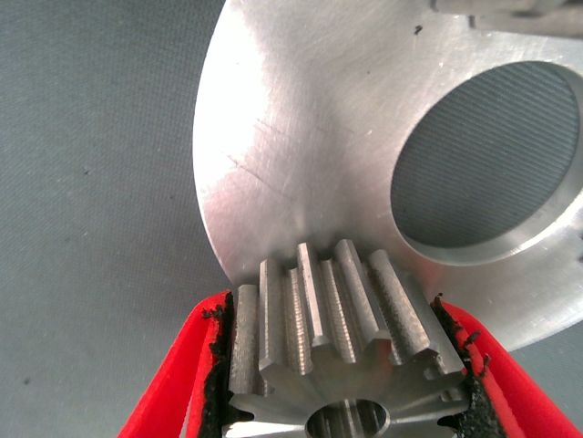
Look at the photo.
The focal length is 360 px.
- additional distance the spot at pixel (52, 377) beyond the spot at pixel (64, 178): 1.3 inches
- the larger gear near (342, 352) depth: 2.6 inches
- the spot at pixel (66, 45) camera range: 2.5 inches
